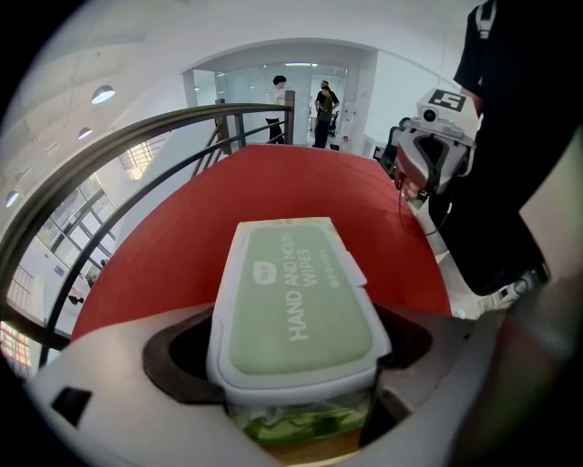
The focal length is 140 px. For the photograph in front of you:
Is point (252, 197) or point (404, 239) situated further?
point (252, 197)

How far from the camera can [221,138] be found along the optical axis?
225.0cm

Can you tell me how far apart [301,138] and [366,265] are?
451.8 cm

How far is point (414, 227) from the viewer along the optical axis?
1.008 ft

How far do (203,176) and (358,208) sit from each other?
558 mm

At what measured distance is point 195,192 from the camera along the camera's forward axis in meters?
0.382

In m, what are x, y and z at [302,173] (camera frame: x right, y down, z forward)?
(0.035, -0.212, 0.457)

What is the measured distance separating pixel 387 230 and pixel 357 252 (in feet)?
0.399

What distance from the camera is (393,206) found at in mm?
361

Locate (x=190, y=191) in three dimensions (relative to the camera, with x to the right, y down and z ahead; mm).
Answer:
(-346, -145, 390)

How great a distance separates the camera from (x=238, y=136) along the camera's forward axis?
2.697 ft

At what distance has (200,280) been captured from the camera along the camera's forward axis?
0.674 ft

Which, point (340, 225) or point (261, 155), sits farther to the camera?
point (261, 155)

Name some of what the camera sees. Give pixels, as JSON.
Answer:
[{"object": "packet", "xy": [296, 300]}]

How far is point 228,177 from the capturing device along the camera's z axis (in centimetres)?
44.2

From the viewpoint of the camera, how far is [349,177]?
46.0 centimetres

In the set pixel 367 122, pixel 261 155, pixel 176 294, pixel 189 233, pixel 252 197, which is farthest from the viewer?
pixel 367 122

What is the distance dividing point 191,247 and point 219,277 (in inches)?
4.10
